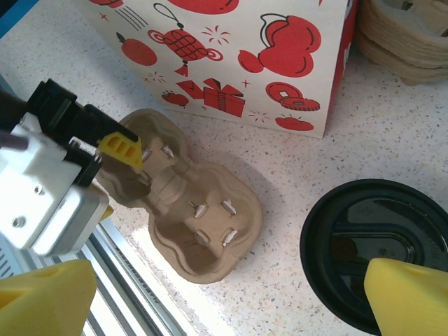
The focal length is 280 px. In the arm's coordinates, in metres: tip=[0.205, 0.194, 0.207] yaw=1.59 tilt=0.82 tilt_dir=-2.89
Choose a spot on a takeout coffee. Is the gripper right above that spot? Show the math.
Takeout coffee: pixel (374, 237)
Where the gripper would land: (277, 268)
Offset right in the picture ~ 0.065 m
Offset up in the picture ~ 0.017 m
Picture right, in the arm's axes = (cos(yaw), sin(yaw)) = (cos(1.59), sin(1.59)) = (-0.019, 1.000)
Picture up, in the arm's axes = (-sin(yaw), cos(yaw)) = (-1.000, -0.019)
Move = offset right * picture right + offset up * picture up = 0.065 * (-0.019, 1.000) + 0.017 * (-1.000, -0.019) = (-0.018, 0.065) m
Goal = tip + move = (0.205, 0.194) + (-0.018, 0.065) = (0.187, 0.259) m
Distance to move = sqrt((-0.018)**2 + 0.065**2) = 0.067 m
Lined up (within 0.02 m)? 0.067 >= 0.02, so no
